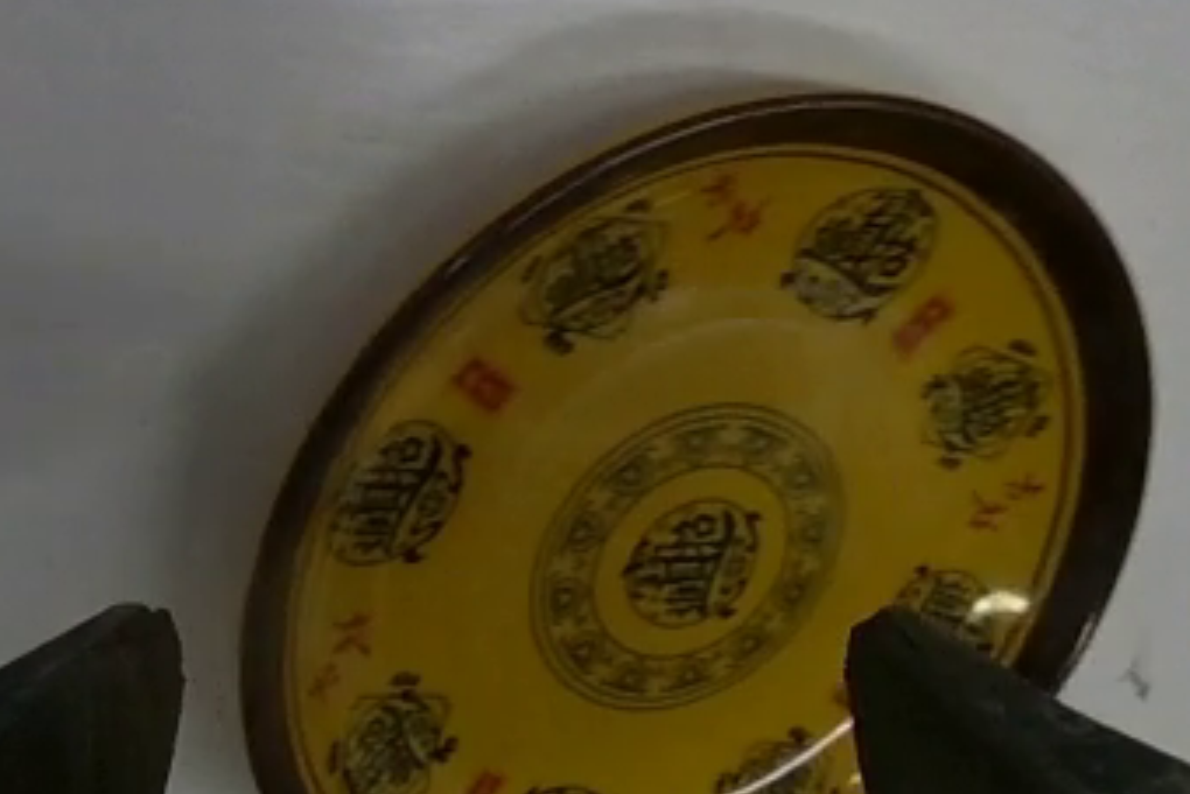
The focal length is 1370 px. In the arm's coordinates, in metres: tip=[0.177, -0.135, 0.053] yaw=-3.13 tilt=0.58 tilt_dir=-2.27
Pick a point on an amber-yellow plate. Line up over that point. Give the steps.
Amber-yellow plate: at (792, 369)
Spot straight below the gripper: (404, 475)
Gap right in the picture: about 0.061 m
Gap up in the picture: about 0.004 m
Picture right, in the arm's axes = (cos(yaw), sin(yaw)) = (cos(-3.13), sin(-3.13)) = (-1.000, -0.012)
Picture up, in the arm's axes = (-sin(yaw), cos(yaw)) = (0.012, -1.000)
Move = gap right * picture right + gap up * picture up = 0.061 * (-1.000, -0.012) + 0.004 * (0.012, -1.000) = (-0.061, -0.005) m
Goal = tip + move = (0.177, -0.135) + (-0.061, -0.005) = (0.116, -0.140) m
Distance to move = sqrt((-0.061)^2 + (-0.005)^2) = 0.061 m
Lined up before moving (within 0.02 m)? 0.061 >= 0.02, so no
